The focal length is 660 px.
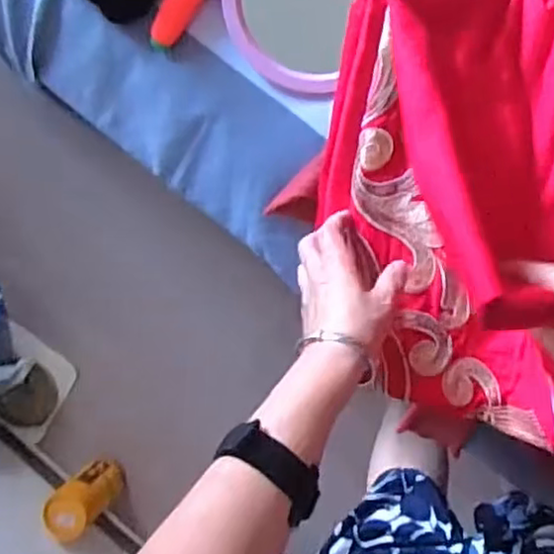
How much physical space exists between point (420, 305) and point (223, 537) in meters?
0.264

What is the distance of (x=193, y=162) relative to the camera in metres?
0.718

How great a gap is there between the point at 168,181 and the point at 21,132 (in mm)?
813

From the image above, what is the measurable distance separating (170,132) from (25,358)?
32.28 inches

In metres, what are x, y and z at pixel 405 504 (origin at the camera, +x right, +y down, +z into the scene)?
(0.138, 0.235, 0.726)

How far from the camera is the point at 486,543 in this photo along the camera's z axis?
2.171 ft

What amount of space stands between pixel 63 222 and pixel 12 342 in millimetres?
277

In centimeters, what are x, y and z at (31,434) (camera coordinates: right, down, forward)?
(-47.4, 29.7, 143.2)

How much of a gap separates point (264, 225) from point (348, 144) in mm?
181

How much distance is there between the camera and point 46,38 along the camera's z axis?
75.3 cm

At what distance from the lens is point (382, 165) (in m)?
0.558

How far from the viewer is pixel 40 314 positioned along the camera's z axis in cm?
155.0

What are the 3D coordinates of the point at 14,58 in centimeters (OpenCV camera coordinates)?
(-30.6, -25.9, 78.4)

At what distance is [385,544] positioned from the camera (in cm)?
66.1

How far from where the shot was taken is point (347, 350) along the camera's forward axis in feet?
1.546

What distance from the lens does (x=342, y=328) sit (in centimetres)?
48.5

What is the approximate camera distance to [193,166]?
72.1 centimetres

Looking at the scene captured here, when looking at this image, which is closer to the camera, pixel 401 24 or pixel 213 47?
pixel 401 24

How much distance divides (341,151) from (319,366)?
0.210m
